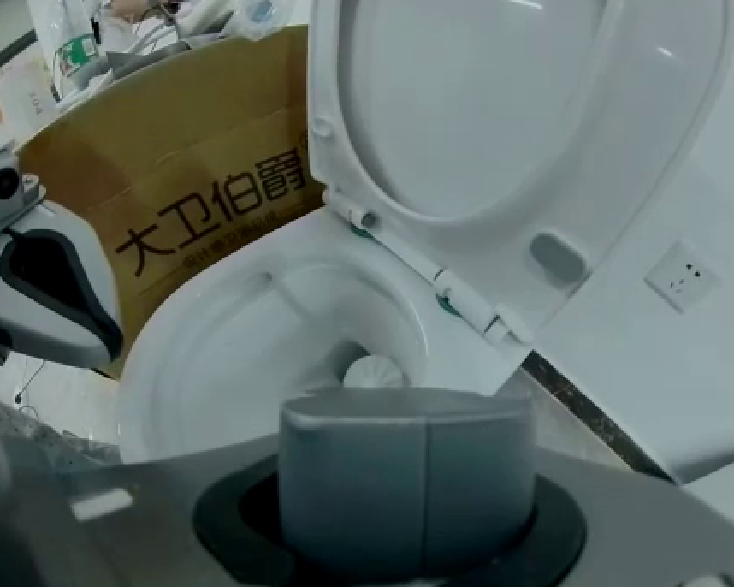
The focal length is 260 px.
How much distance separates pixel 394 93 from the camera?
0.205m

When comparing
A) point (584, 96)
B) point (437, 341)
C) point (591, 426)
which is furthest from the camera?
point (591, 426)

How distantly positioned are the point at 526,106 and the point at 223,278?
38.3cm

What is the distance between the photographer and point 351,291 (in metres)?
0.409

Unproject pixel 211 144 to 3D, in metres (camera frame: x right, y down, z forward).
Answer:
(-0.234, -0.220, 0.330)

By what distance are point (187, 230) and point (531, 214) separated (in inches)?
18.52

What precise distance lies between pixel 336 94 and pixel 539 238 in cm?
25.0

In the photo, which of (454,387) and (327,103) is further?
(327,103)

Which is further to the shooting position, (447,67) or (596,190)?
(447,67)

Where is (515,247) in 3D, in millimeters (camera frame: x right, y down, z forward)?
(105, -34, 165)

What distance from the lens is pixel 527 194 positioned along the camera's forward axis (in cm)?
13.9

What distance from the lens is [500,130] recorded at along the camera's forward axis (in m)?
0.146

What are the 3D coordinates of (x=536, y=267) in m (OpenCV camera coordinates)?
(0.117, -0.019, 0.157)

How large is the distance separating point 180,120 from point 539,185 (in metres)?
0.427

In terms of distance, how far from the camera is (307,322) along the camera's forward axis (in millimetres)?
433

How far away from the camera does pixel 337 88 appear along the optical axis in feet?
0.774

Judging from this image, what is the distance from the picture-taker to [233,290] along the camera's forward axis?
363 mm

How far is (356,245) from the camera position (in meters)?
0.350

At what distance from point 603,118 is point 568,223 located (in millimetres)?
62

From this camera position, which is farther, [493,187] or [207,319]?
[207,319]

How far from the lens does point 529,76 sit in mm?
113

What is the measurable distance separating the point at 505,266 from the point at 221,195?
16.72 inches

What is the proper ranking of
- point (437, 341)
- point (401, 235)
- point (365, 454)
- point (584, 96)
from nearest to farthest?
point (365, 454), point (584, 96), point (437, 341), point (401, 235)
